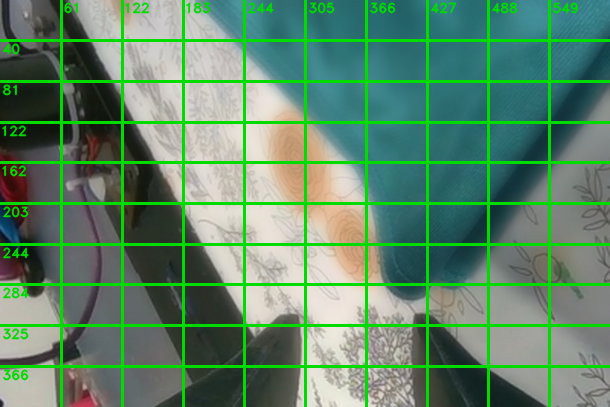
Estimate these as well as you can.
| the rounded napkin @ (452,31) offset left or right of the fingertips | Right by 24 mm |
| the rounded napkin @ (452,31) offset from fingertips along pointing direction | 58 mm |
